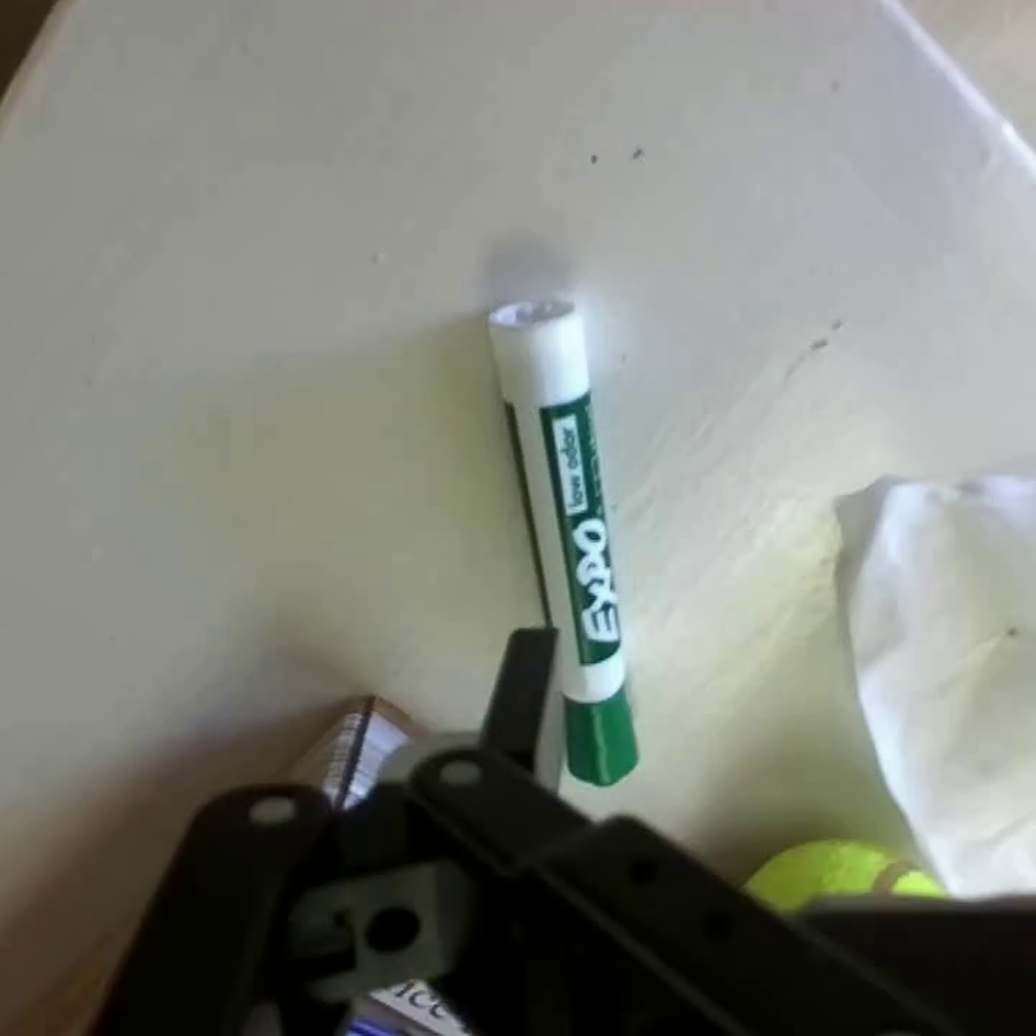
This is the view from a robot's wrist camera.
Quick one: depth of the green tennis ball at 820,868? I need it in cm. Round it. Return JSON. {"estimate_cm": 26}
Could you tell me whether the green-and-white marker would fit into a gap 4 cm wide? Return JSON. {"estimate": true}
